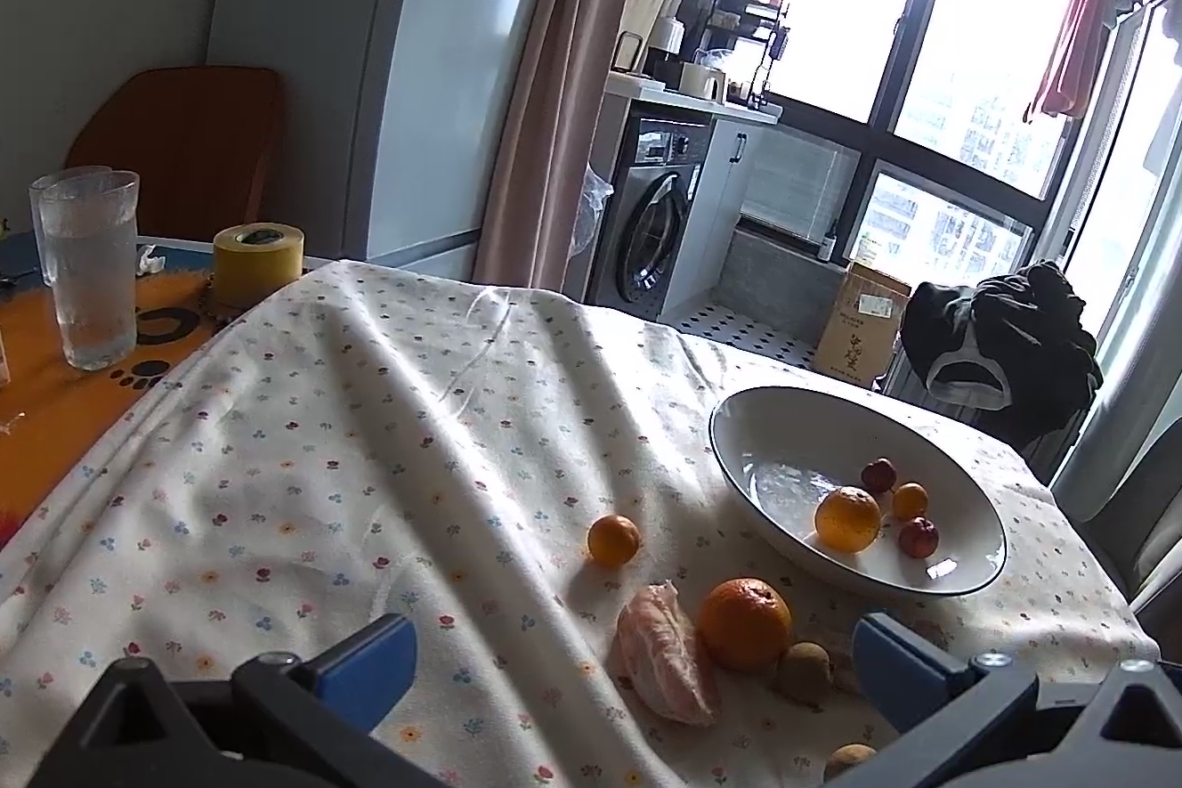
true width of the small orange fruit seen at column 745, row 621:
40 millimetres.
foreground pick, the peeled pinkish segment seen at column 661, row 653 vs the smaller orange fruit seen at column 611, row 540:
The peeled pinkish segment.
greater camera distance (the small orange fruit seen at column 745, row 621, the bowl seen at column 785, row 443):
The bowl.
